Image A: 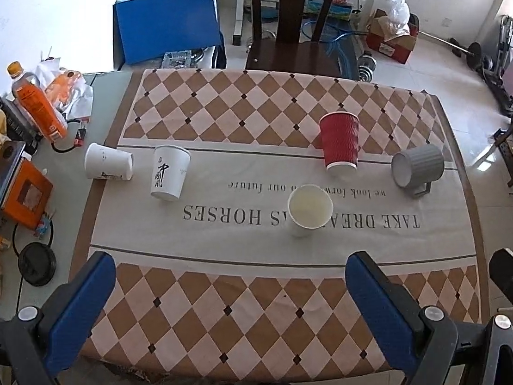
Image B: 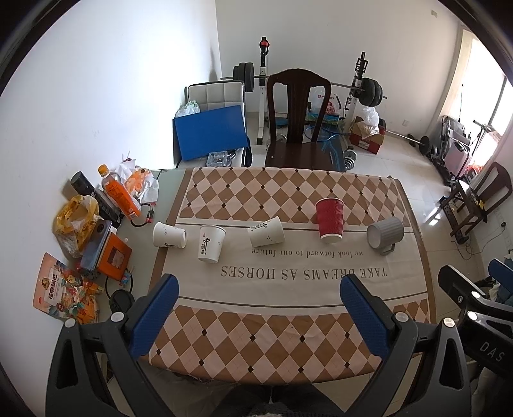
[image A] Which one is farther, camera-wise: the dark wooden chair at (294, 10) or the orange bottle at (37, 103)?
the dark wooden chair
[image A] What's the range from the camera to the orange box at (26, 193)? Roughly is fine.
around 0.46 metres
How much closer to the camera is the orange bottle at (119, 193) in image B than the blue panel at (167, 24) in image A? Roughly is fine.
0.61 metres
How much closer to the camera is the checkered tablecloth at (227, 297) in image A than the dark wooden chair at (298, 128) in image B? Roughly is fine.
0.81 metres
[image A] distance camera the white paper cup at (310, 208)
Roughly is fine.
around 0.44 metres
